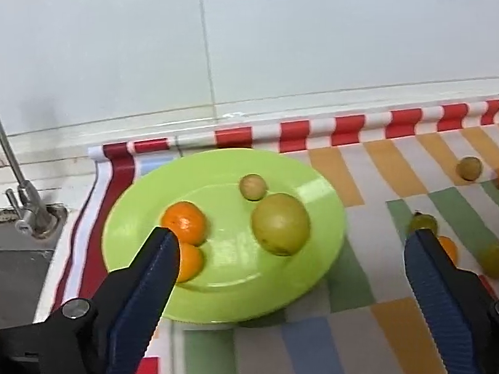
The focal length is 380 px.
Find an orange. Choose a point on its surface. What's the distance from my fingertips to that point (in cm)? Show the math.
Where the fingertips would meet: at (291, 234), depth ~ 13.1 cm
Orange: at (181, 218), depth ~ 30.4 cm
Forward = object depth - fingertip depth = 30.4 - 13.1 = 17.3 cm
Right of the fingertips ~ -9.3 cm
Down from the fingertips ~ 3.5 cm
Distance = sqrt(forward**2 + right**2 + down**2) = sqrt(17.3**2 + (-9.3)**2 + 3.5**2) = 20.0 cm
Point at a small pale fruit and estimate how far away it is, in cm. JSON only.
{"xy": [253, 188], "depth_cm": 36.2}
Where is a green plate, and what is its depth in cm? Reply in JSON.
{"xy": [243, 282], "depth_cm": 28.6}
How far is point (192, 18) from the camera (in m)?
0.377
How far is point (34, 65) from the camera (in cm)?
35.9
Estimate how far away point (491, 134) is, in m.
0.470
